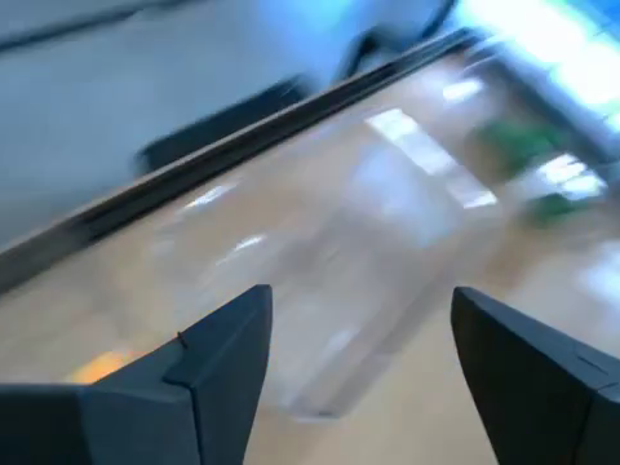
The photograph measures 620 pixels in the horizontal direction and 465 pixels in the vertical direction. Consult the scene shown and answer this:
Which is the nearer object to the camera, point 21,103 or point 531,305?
point 531,305

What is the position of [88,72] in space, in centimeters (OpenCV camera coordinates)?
(-80.6, -58.1, 154.1)

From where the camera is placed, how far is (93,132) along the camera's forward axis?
4.622ft

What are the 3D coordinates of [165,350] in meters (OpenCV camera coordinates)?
(-0.024, 0.020, 0.071)

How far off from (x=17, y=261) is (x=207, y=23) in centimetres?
181.1

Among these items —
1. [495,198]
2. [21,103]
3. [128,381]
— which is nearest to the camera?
[128,381]

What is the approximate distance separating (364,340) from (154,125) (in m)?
1.35

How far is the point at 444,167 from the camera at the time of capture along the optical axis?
0.51 m

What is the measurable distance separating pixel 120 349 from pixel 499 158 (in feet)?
1.59

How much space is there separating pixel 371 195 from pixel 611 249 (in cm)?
33.0

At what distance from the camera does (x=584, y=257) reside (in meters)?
0.50

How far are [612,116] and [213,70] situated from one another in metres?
1.48

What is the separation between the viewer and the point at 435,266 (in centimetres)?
43.6

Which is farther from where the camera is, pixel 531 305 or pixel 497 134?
pixel 497 134

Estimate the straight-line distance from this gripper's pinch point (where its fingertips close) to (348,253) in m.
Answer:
0.31

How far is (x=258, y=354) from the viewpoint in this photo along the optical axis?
0.09m

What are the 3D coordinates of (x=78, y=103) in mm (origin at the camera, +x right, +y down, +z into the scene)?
(-796, -442, 1455)

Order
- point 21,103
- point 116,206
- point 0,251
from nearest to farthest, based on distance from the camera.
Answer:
point 0,251, point 116,206, point 21,103

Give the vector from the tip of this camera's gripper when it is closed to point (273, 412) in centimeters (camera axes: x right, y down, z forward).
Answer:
(-4.3, 12.5, 22.5)

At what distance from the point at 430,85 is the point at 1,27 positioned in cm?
167.1

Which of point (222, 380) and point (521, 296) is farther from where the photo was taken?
point (521, 296)

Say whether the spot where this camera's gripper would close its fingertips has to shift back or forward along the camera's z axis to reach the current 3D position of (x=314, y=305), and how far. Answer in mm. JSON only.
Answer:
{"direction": "forward", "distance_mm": 279}

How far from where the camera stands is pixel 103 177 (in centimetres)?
133.0

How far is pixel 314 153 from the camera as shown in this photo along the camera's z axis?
46.8cm

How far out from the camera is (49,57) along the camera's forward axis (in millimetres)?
1520

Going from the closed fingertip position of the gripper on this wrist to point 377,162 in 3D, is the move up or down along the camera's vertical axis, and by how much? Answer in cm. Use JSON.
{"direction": "up", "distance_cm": 10.2}

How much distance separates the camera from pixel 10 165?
49.59 inches
